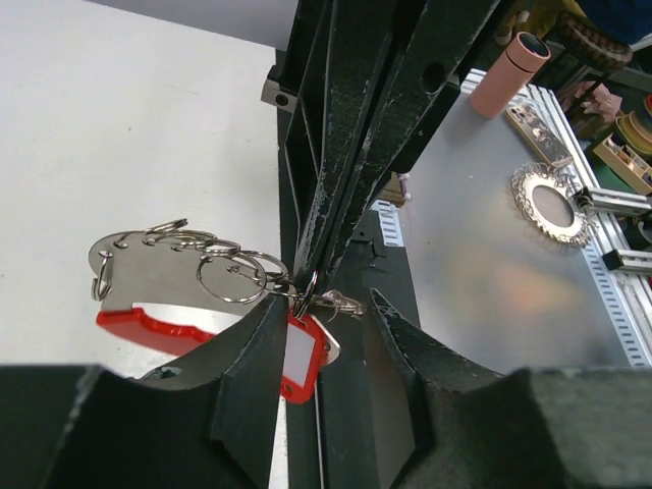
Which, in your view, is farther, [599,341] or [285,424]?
[599,341]

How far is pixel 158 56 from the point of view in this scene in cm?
53.6

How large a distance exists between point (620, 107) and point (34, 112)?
122.12 inches

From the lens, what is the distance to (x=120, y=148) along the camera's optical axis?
1.485 feet

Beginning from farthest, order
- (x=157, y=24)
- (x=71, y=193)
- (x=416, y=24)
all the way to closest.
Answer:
(x=157, y=24), (x=71, y=193), (x=416, y=24)

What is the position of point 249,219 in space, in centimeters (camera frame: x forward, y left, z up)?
(46.8, 9.2, 3.6)

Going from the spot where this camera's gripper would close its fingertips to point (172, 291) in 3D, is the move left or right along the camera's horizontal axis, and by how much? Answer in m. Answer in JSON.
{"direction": "left", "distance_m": 0.052}

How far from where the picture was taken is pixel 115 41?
0.523 m

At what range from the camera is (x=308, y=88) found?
16.5cm

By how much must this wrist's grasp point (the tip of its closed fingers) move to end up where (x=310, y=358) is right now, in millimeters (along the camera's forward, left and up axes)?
(12, 5, -26)

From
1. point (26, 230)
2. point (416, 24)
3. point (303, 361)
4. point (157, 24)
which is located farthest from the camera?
point (157, 24)

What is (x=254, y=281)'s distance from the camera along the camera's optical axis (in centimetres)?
14.0

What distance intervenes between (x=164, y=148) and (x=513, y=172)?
556mm

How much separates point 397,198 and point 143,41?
409 mm

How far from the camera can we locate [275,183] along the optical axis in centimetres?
50.5

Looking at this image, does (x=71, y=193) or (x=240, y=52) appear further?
(x=240, y=52)

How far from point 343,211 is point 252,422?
77mm

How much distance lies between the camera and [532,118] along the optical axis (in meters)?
0.762

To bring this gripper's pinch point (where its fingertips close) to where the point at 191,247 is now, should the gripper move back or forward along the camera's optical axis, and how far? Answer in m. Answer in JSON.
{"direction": "back", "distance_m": 0.022}

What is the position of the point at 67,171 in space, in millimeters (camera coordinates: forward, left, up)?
(418, 275, 84)

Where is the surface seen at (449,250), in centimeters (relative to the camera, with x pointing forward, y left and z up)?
(54.7, -16.7, 0.1)

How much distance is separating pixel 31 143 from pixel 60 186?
62mm

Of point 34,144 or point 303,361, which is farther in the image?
point 34,144

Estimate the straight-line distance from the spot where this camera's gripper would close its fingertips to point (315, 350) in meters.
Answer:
0.026

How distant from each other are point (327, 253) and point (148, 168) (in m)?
0.385

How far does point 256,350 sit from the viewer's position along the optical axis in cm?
8.8

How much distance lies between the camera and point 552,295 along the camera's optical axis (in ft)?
1.889
